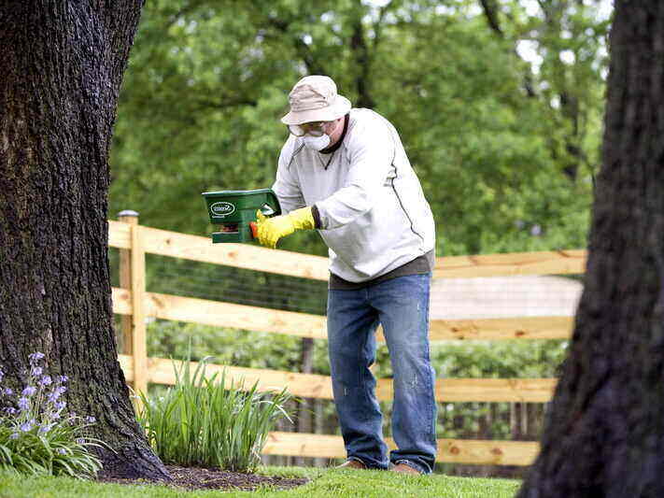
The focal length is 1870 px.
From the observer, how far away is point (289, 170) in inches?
336

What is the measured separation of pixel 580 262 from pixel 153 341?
289cm

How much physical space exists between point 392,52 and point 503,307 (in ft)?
24.8

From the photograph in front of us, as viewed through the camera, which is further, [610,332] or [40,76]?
[40,76]

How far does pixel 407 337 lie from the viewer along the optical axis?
27.0ft

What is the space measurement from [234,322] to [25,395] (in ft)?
16.3

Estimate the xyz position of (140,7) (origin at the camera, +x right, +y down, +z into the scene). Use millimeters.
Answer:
(-708, -894, 6909)

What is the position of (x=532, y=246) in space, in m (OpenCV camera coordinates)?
(2.53, -0.04, 23.60)

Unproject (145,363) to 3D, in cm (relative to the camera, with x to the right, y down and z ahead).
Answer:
(-99, 61, 988)

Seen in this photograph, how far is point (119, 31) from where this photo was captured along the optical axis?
22.2 feet

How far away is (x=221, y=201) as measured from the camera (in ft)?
24.4

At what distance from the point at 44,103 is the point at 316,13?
16312mm

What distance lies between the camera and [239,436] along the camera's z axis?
7.89 m

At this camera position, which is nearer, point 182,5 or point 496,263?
point 496,263

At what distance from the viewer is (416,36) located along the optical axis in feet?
84.1

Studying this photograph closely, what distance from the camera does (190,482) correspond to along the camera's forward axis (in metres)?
6.83

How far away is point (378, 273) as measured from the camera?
8.31 metres

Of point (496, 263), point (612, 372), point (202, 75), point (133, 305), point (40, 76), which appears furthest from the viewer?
point (202, 75)

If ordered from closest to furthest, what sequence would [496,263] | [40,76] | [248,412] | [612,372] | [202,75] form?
[612,372] → [40,76] → [248,412] → [496,263] → [202,75]

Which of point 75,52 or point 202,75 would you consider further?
point 202,75

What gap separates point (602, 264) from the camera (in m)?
3.67

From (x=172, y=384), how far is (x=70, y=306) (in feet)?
12.6

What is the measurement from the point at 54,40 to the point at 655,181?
3.08 meters
